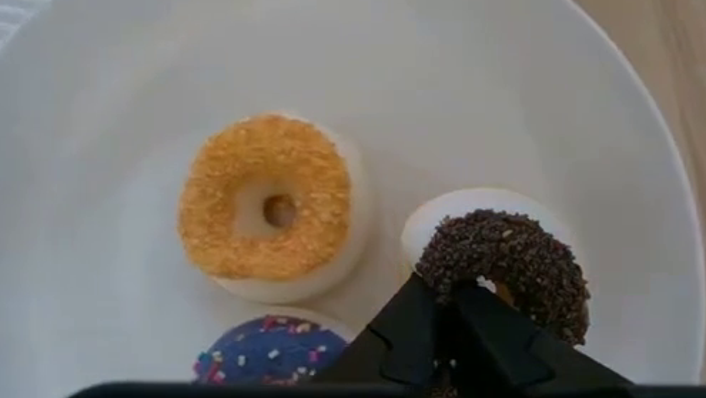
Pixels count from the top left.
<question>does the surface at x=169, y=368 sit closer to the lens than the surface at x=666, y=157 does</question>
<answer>no</answer>
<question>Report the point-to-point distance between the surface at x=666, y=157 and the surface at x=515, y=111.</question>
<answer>4.0 cm</answer>
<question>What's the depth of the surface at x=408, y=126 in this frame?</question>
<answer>13.5 cm</answer>
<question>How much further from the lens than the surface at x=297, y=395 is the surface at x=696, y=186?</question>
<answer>10.1 cm</answer>
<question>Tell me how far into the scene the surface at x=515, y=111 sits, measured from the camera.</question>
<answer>12.8 cm</answer>
